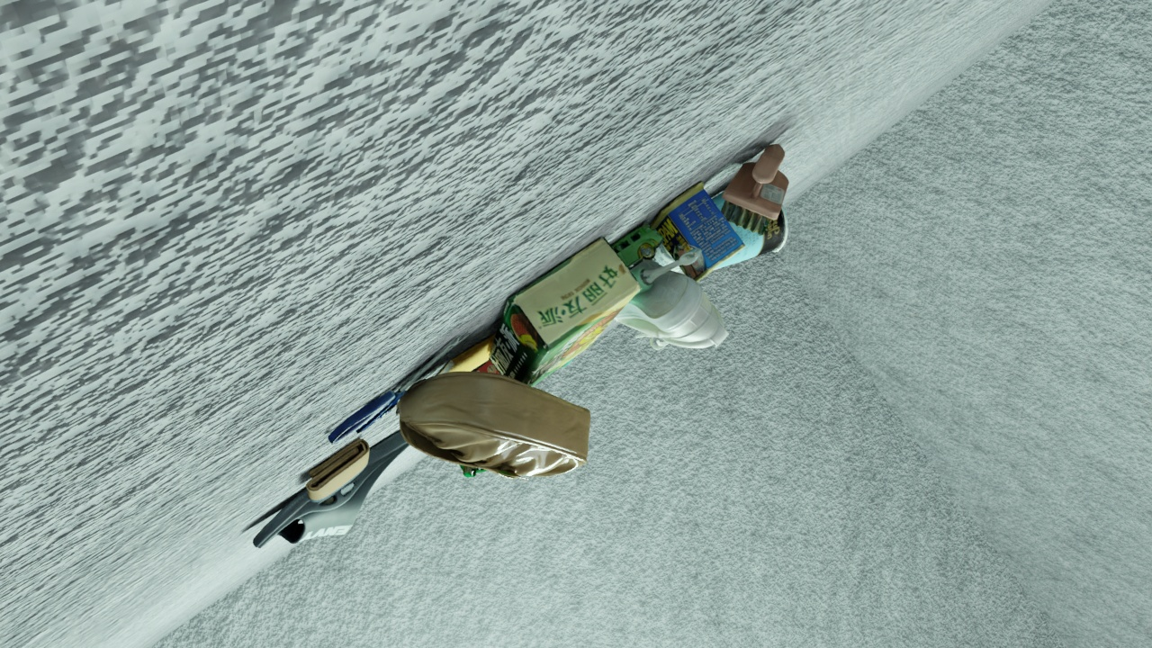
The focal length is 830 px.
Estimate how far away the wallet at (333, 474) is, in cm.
102.6
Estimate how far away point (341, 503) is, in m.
1.154
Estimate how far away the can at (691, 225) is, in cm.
90.5
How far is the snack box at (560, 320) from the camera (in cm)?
85.8
